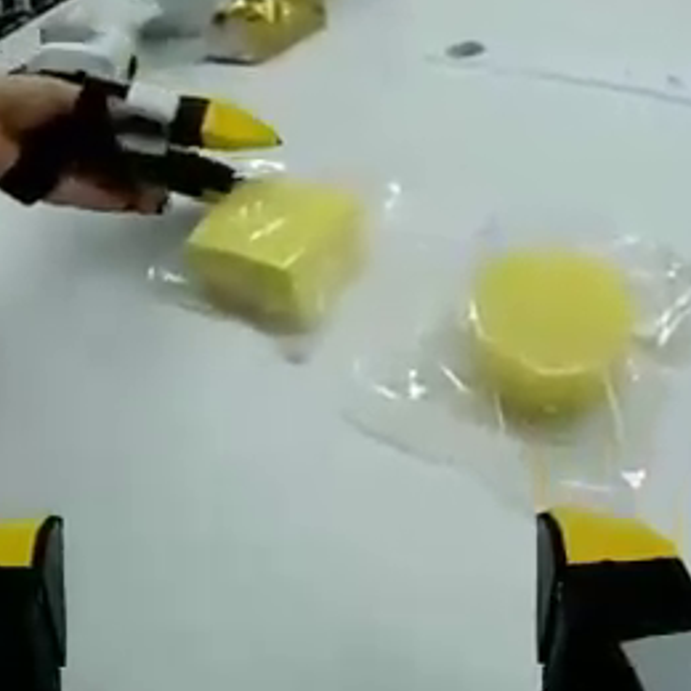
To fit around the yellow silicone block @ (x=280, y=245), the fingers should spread 97 mm.
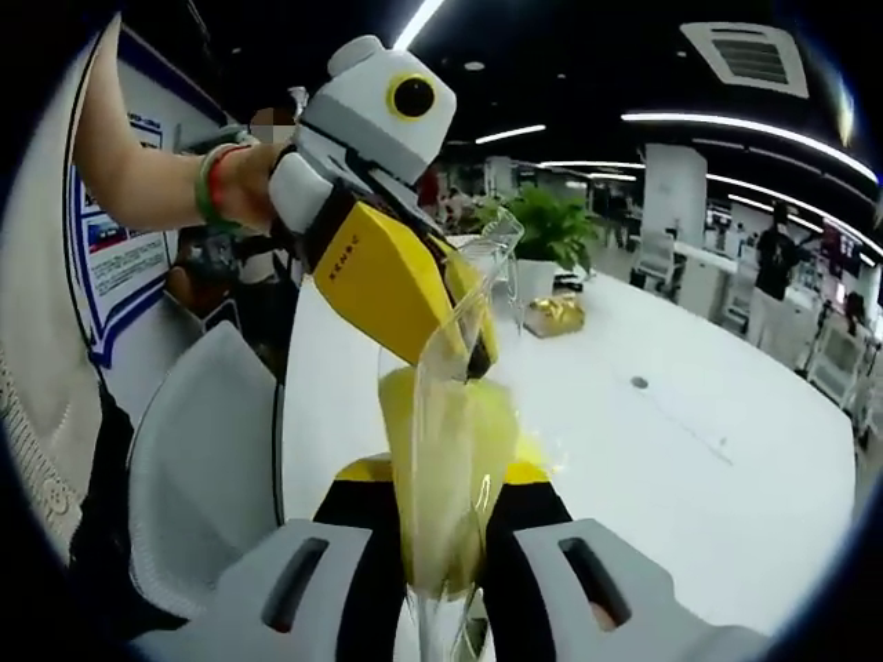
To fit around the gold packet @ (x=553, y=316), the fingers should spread 87 mm.
